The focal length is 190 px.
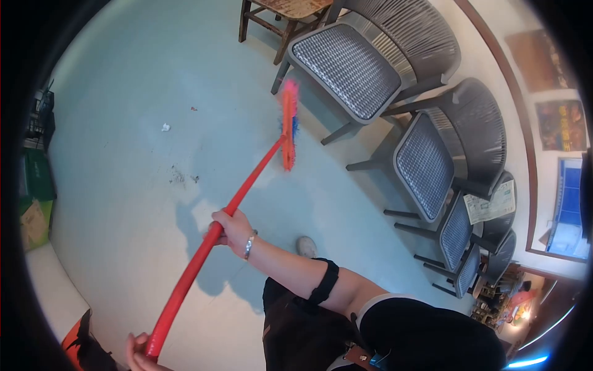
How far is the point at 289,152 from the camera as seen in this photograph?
2.698ft

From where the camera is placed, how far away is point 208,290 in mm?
795

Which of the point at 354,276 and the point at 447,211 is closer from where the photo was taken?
the point at 354,276

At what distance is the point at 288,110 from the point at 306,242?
0.64 m

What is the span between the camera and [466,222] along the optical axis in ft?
3.22

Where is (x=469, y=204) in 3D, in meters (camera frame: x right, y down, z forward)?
(1.102, 0.063, 0.927)

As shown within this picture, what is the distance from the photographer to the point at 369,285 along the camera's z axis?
288 millimetres

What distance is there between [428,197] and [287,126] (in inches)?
28.98

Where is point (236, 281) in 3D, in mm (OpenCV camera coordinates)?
(-392, 481, 933)

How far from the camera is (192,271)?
23.4cm

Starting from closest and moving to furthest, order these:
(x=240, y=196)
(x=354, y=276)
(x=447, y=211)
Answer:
(x=354, y=276) → (x=240, y=196) → (x=447, y=211)

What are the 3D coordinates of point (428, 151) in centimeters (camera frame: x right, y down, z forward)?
(61.6, -22.1, 79.4)

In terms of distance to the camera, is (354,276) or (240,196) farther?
(240,196)

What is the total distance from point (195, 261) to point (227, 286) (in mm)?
790

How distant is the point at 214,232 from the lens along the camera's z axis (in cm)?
29.9

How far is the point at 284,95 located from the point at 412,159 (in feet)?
2.03

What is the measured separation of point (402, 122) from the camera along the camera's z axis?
1.20 metres

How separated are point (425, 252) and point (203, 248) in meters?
1.60

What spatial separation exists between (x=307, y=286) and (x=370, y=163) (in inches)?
39.47

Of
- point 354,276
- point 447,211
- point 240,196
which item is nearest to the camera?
point 354,276

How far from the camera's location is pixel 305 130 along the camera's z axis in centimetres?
100.3

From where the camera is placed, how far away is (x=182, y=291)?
0.662ft
